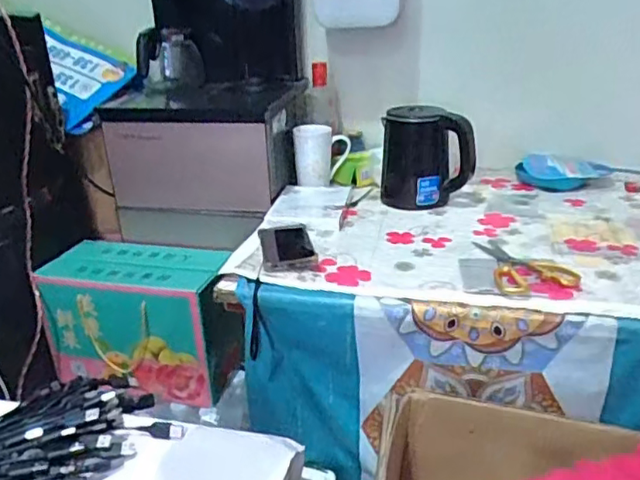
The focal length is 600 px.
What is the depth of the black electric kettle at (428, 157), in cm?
110.5
